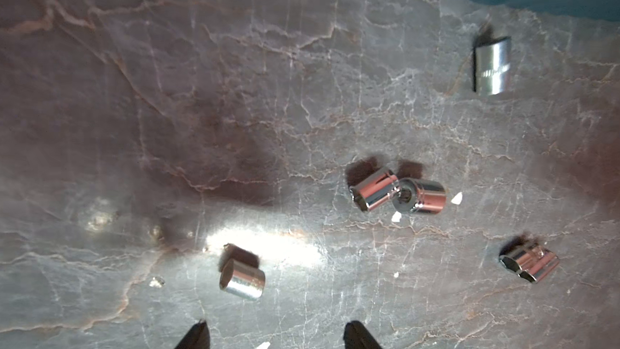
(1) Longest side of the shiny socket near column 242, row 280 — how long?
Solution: roughly 23 mm
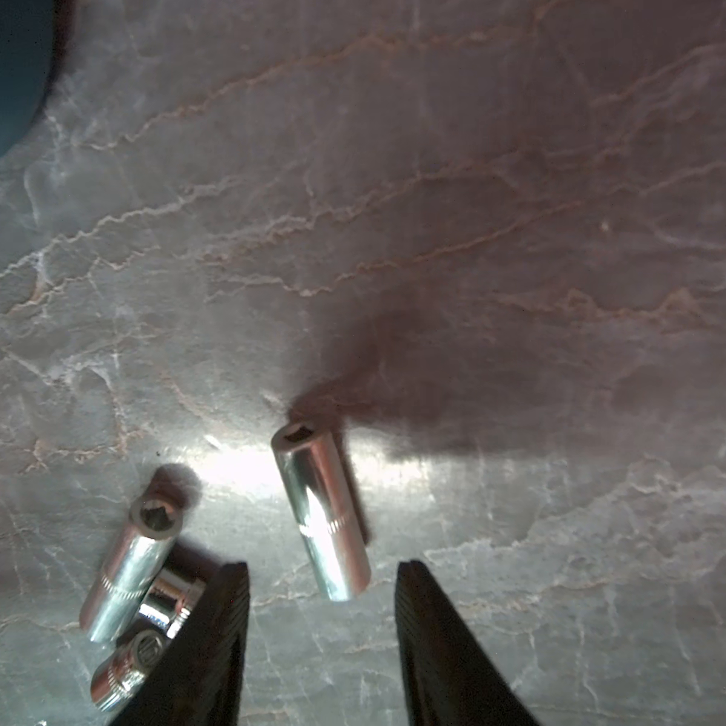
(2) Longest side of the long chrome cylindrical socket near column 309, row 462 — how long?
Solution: roughly 51 mm
